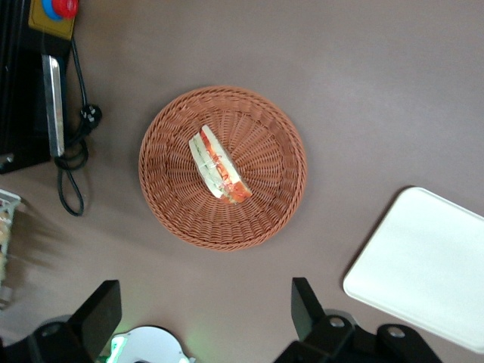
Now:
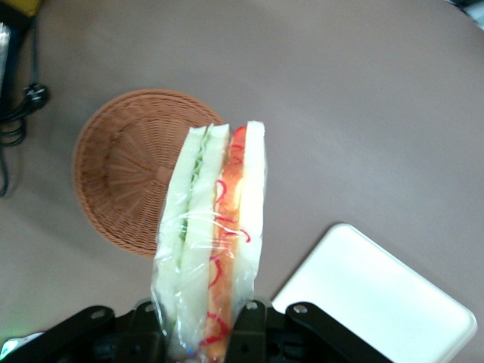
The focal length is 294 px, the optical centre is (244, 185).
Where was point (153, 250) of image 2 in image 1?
[229, 244]
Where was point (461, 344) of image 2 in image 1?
out of view
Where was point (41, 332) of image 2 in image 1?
[139, 327]
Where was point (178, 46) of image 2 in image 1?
[215, 36]
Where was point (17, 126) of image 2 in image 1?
[79, 149]
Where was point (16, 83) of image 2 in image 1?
[69, 108]
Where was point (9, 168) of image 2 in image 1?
[80, 188]
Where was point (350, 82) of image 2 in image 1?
[405, 35]
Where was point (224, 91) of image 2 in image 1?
[270, 74]
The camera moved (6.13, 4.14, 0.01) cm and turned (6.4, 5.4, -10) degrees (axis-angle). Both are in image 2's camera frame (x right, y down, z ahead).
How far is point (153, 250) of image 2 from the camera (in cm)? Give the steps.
In image 1: (229, 244)
Lens distortion: small
With the camera's turn undone = (229, 244) rotated by (-6.4, -5.4, 10) degrees = (187, 274)
Shift in x = 187 - 153 = 34 px
Pixels from centre = 187 - 244 = -57 px
Depth = (focal length * move right - pixels from centre * move ahead) / shift = (294 * 6.13 - (-57) * 0.01) / 34 = (1802.22 - (-0.57)) / 34 = 1802.79 / 34 = 53.0 cm
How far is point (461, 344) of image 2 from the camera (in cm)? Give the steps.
In image 1: out of view, so can't triangulate
Estimated depth ~ 61.2 cm
